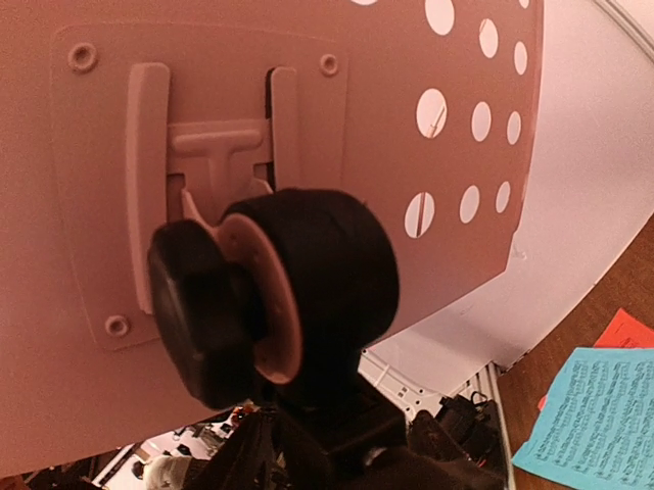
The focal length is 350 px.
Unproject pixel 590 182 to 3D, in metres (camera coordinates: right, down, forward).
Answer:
(0.487, -0.114, 0.522)

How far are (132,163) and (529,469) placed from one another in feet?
1.866

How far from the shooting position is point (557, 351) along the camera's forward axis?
513 millimetres

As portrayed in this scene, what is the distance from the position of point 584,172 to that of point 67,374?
2.377 feet

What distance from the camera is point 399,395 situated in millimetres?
480

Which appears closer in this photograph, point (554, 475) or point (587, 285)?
point (554, 475)

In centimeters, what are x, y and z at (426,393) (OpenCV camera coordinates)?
(15.1, 24.1, 50.6)

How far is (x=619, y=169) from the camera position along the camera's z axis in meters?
0.496

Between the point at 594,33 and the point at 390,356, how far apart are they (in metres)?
0.801

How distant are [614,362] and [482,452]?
10.34 inches

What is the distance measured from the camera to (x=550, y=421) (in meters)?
0.410

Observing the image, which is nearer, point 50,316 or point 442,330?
point 50,316

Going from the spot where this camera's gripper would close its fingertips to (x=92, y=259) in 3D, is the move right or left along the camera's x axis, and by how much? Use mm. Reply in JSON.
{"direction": "left", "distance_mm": 60}

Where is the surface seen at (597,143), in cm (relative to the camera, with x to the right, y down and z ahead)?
(49.6, -18.6, 49.9)

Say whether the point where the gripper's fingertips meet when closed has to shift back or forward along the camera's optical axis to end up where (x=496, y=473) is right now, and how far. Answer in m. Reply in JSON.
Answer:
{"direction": "forward", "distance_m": 0.332}

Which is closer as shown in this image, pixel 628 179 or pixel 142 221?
pixel 142 221

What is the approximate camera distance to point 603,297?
0.479m

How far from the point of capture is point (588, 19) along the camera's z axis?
0.433 m

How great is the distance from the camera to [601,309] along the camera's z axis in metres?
0.466

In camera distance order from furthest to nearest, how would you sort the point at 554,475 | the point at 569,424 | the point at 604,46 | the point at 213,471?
the point at 604,46 → the point at 569,424 → the point at 554,475 → the point at 213,471

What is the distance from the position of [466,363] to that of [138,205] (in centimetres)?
76.2

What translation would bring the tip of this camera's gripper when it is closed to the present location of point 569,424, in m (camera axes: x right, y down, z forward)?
(0.342, 0.208, 0.280)

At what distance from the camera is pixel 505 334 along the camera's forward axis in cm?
65.0

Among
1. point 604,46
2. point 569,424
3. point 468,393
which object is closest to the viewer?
point 569,424

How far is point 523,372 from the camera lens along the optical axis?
56.2 cm

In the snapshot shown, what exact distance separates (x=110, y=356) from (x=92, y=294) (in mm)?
18

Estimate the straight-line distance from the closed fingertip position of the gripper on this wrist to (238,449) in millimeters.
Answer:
33
